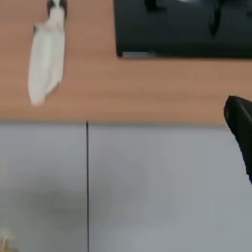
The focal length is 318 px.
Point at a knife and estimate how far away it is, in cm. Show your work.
Pixel: (48, 47)
Opposite edges: (31, 45), (64, 48)
Size in the image = √((64 − 31)² + (48 − 45)²) = 33 px
Real size ≈ 4.0 cm
Depth = focal length × real size ÷ size in the image = 318 × 4.0 ÷ 33 = 38.5 cm
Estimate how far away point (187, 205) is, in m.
0.457
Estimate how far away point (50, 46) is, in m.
0.380
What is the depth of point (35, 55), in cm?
37.0
